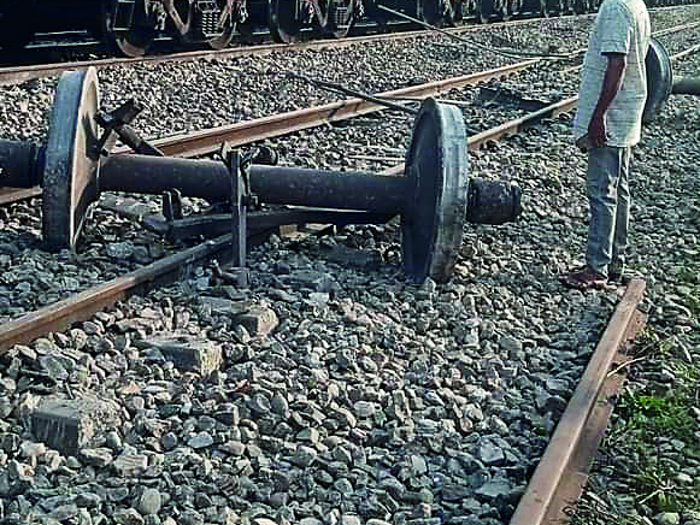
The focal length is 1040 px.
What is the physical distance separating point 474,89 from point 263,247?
768cm

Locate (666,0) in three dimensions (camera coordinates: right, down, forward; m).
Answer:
(15.62, -12.94, 51.09)

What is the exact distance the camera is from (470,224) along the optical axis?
231 inches

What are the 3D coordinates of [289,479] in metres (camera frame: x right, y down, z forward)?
(-0.18, 0.65, 3.16)

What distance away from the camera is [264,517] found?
2.97 m

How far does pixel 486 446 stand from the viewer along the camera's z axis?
11.6 feet

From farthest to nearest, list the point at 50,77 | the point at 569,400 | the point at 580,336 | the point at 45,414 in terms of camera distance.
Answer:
the point at 50,77
the point at 580,336
the point at 569,400
the point at 45,414

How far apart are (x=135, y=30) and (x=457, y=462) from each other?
34.6 ft

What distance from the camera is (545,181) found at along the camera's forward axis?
25.4 ft

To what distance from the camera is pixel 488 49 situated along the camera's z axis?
18.9 metres

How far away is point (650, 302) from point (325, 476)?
2.62m

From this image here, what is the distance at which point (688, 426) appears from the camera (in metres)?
3.87

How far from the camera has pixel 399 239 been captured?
5.83 meters

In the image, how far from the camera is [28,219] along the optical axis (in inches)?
220

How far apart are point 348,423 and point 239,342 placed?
0.77 m

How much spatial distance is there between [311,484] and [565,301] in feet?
7.73

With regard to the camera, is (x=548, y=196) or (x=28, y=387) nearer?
(x=28, y=387)

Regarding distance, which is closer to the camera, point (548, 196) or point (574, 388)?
point (574, 388)

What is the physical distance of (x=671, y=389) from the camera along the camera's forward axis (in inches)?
165

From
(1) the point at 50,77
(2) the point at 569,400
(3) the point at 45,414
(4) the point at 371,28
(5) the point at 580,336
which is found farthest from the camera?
(4) the point at 371,28

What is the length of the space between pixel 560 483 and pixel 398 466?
0.50 m

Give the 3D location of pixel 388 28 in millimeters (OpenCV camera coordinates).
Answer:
(806, -4891, 21401)
